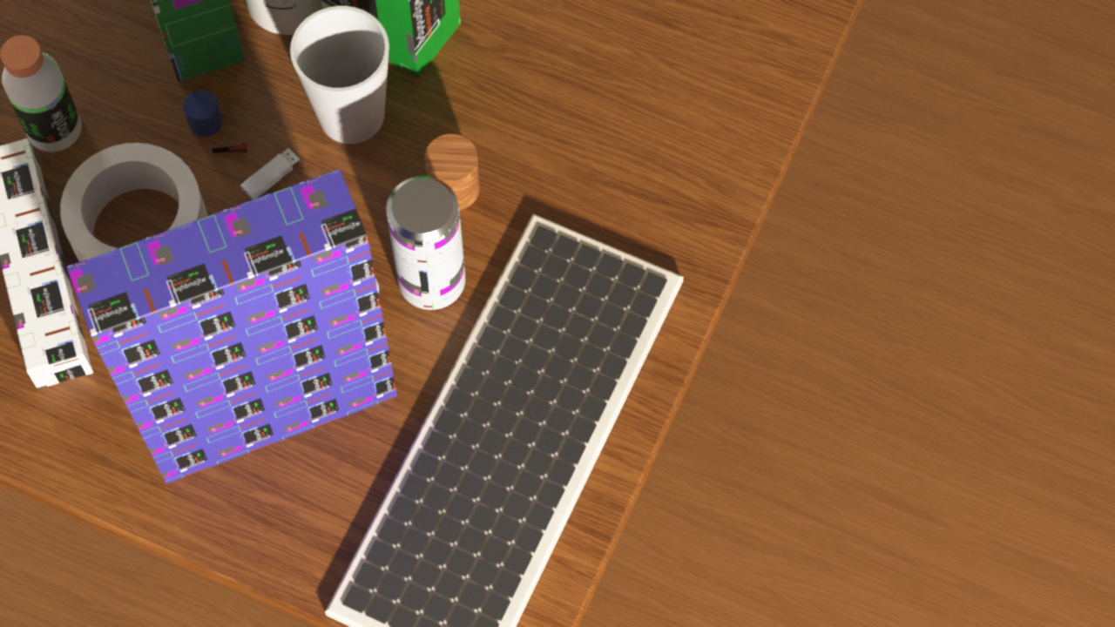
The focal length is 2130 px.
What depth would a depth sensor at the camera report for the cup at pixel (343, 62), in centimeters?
172 cm.
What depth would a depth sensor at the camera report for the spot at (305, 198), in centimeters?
139 cm.
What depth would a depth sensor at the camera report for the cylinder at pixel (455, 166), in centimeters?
166 cm.
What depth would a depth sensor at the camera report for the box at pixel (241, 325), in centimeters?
142 cm.
